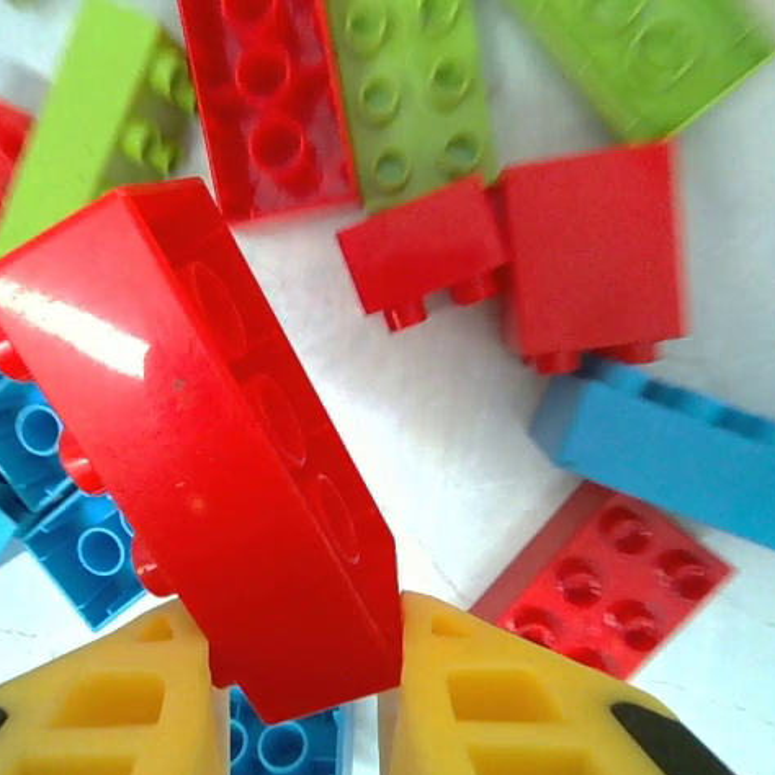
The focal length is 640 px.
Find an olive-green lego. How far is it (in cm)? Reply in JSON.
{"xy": [407, 53], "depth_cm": 14.6}
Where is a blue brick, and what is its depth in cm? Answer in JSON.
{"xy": [723, 466], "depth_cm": 12.7}
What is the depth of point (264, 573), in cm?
6.7
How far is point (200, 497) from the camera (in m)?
0.065
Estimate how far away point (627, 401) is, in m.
0.129
